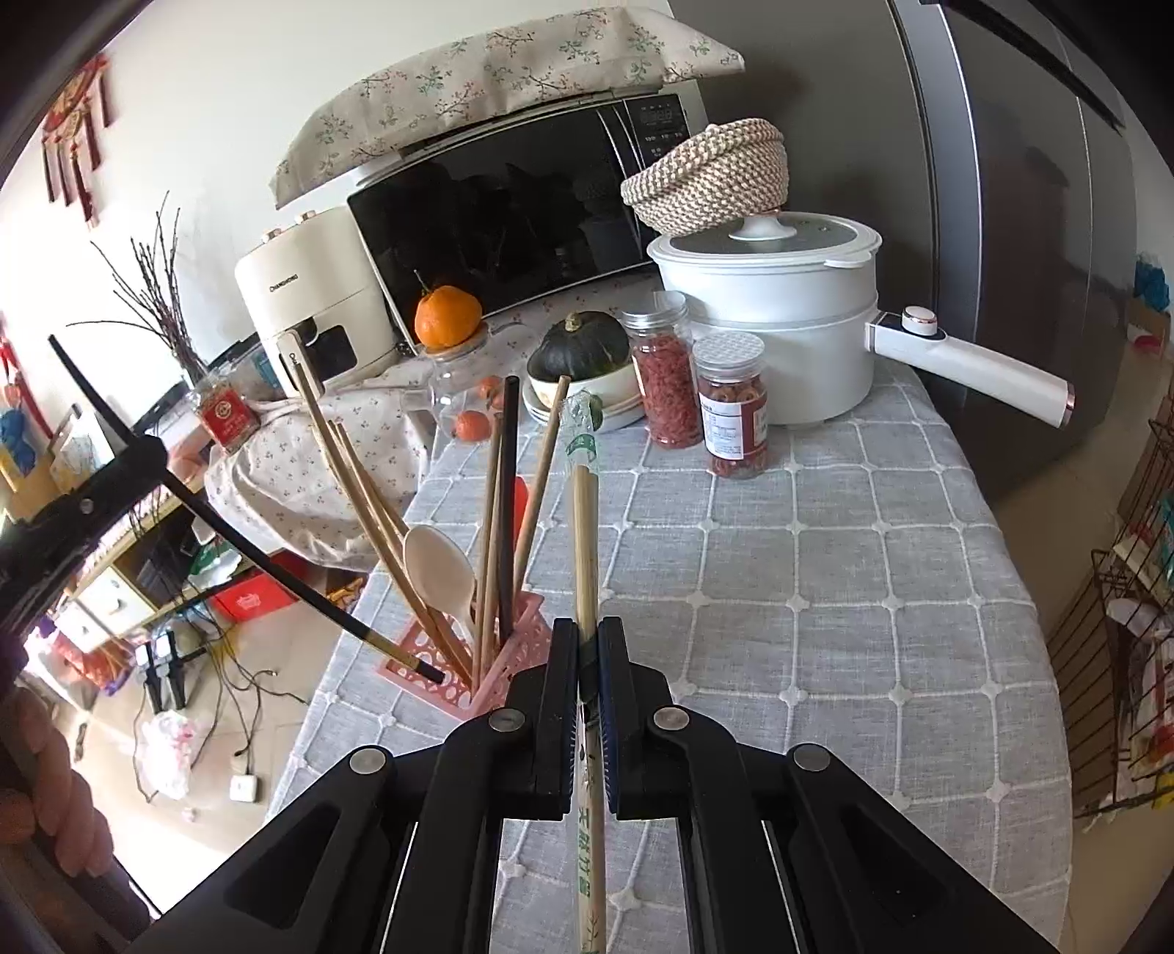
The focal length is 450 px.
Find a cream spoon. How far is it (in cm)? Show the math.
Pixel: (439, 566)
Edge pixels: (424, 601), (468, 560)
Size in pixels = sqrt((468 - 424)**2 + (601 - 560)**2) = 60 px
Real size ~ 3.3 cm
Distance = focal length * real size / size in pixels = 450 * 3.3 / 60 = 24.8 cm
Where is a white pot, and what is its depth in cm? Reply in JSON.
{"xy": [771, 294], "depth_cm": 30.7}
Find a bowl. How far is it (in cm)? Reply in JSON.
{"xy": [619, 389], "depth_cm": 43.3}
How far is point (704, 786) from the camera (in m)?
0.060
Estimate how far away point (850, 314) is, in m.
0.312
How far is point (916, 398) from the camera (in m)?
0.380
